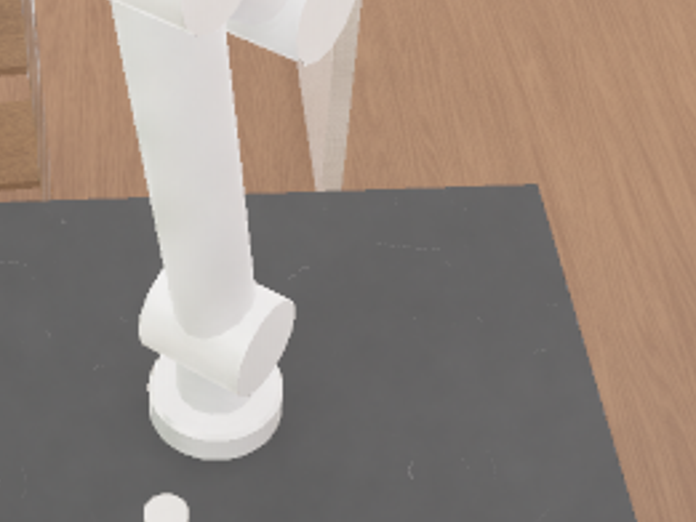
How far does the camera sit from the surface at <278, 403>? [centimetres] Answer in a sentence.
=> The camera is separated from the surface at <278, 403> by 124cm.
Camera distance of the surface at <286, 280>? [centimetres] Answer in a sentence.
=> In camera coordinates, the surface at <286, 280> has a depth of 138cm.
Is the surface at <97, 110> located more distant from the camera compared to the surface at <284, 334>? Return a boolean.
=> true
What's the z-distance of the surface at <188, 467> from the camera? [centimetres] Answer in a sentence.
=> From the lens, the surface at <188, 467> is about 123cm away.
